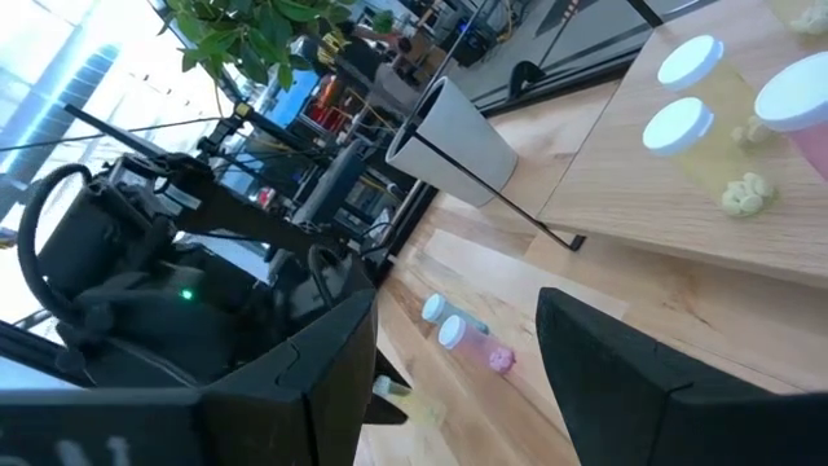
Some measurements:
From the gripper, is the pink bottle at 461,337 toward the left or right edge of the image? right
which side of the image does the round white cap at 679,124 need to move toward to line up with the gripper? left
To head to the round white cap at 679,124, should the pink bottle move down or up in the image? up
